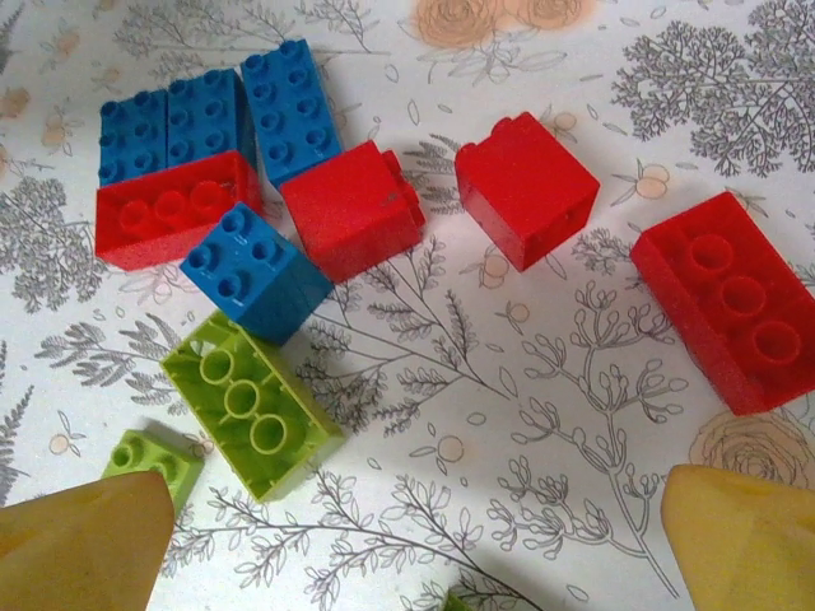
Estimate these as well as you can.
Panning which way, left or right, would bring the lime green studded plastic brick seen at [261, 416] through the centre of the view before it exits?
Left
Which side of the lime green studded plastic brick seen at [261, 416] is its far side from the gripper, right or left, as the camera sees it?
Left
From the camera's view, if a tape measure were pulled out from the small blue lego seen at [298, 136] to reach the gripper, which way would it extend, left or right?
Right
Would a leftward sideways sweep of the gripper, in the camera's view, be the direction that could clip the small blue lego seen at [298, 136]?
Yes
